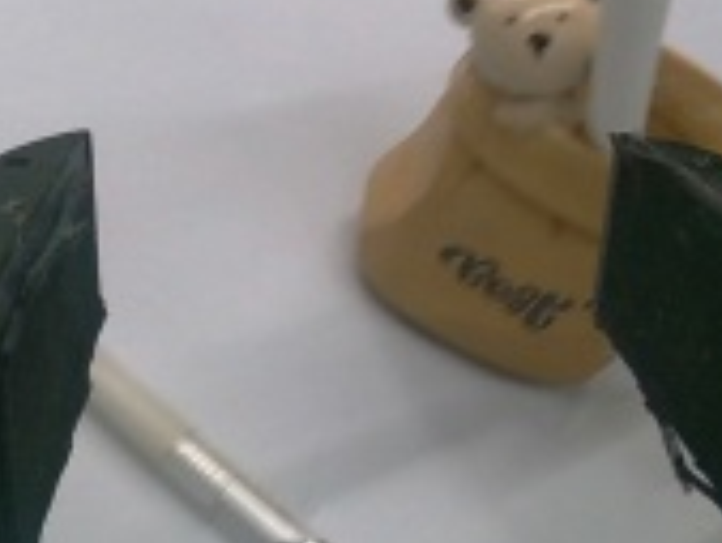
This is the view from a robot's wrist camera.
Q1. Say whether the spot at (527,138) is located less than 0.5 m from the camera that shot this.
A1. yes

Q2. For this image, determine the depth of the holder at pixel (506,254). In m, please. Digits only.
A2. 0.234

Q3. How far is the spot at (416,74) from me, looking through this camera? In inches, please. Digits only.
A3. 13.8

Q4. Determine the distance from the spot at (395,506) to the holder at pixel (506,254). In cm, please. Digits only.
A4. 6.6

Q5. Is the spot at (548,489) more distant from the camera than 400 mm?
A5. no

